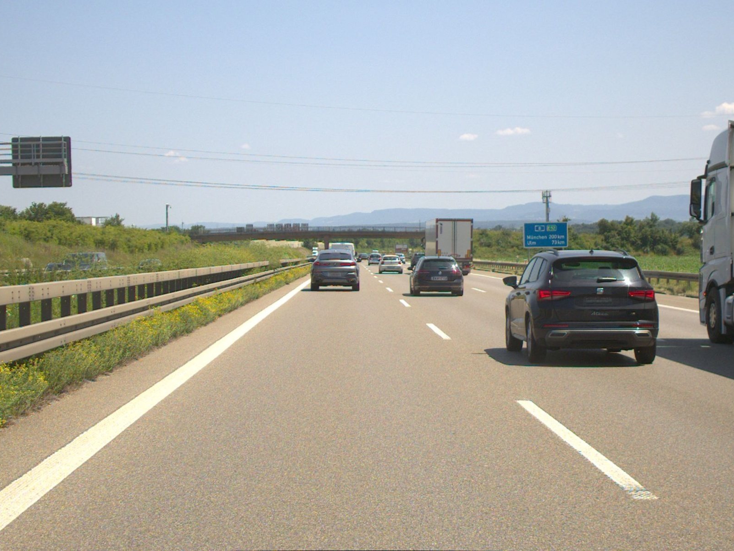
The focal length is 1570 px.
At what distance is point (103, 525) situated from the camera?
896 cm

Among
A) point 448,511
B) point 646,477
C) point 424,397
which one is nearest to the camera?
point 448,511

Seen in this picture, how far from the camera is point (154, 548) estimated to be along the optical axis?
8283mm

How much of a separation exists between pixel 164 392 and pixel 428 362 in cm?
626

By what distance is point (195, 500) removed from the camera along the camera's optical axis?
9.97 metres

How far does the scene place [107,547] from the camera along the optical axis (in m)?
8.28

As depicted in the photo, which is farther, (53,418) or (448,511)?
(53,418)

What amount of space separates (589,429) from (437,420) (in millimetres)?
1505

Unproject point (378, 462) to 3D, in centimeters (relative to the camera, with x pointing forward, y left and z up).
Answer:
(1184, -9, -140)

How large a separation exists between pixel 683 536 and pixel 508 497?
1.63m

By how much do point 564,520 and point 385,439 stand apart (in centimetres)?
428

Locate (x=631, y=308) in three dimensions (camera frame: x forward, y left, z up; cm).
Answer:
(1989, -334, -41)

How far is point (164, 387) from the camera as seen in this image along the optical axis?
18.1m

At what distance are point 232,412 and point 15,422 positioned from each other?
2.90 metres

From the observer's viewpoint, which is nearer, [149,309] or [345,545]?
[345,545]

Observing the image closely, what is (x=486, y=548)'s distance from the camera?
8.35 metres

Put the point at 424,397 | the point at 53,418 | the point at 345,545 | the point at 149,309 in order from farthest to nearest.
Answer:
the point at 149,309 > the point at 424,397 > the point at 53,418 > the point at 345,545

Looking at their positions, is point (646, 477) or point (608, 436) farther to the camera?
point (608, 436)

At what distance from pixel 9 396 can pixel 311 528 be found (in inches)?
218

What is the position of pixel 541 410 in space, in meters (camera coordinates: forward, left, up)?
(15.96, -1.77, -1.35)

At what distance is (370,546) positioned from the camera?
27.9ft

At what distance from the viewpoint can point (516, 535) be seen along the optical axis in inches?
346

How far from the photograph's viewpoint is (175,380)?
1903 centimetres
